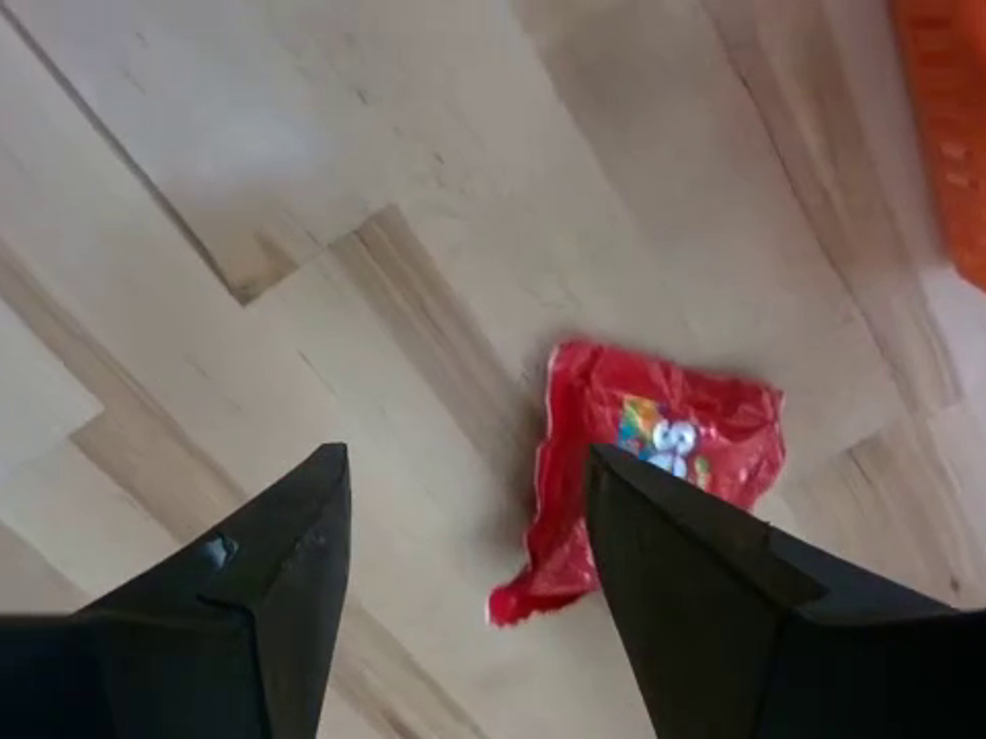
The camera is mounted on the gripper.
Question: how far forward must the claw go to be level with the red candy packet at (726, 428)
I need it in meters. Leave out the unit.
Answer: 0.058

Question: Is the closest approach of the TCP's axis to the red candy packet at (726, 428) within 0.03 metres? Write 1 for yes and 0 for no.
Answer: 0

